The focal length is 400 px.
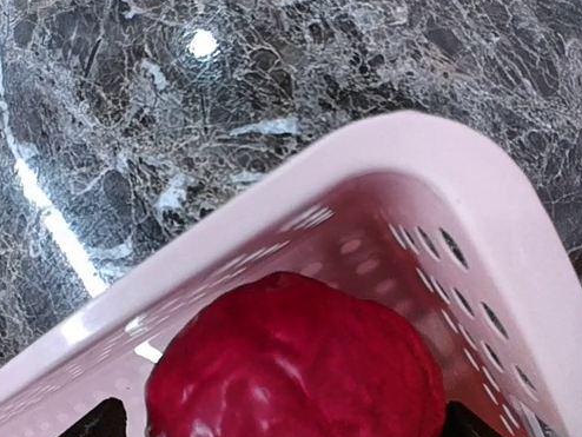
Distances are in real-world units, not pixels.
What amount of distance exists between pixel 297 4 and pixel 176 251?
0.374 ft

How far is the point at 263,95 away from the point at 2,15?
14.7 centimetres

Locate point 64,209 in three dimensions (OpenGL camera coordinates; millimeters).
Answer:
(-92, 4, -146)

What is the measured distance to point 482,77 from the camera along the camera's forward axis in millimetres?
124

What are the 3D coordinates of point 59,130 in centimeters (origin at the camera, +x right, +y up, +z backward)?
(-9.5, 3.7, -14.5)

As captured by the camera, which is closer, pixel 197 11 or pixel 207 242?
pixel 207 242

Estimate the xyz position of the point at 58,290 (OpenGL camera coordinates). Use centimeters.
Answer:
(-9.7, -3.0, -14.8)

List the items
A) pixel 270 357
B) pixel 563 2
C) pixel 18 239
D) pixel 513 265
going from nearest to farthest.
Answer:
pixel 513 265
pixel 270 357
pixel 563 2
pixel 18 239

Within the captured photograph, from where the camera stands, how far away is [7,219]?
15.0cm

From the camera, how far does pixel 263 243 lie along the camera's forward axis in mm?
62

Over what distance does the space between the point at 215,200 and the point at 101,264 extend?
0.053 meters

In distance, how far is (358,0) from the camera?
12.8 centimetres

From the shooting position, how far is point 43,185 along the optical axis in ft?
0.482

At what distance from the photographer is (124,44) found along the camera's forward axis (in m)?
0.140

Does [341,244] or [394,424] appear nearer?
[394,424]

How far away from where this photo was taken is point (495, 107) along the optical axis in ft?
0.405

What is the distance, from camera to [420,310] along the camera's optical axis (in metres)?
0.127

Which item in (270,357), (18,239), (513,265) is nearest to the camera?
(513,265)

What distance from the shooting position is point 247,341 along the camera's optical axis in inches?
2.79

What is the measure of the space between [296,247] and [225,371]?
0.065m

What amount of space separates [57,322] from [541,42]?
22.3cm

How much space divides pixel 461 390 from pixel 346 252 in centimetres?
6.5

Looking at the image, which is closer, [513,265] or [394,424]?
[513,265]
